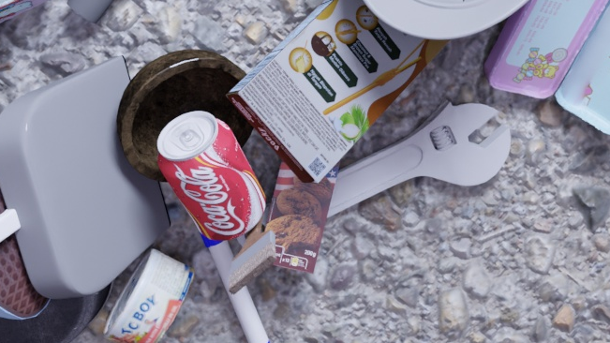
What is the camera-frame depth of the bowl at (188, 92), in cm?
73.7
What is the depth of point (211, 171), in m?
0.68
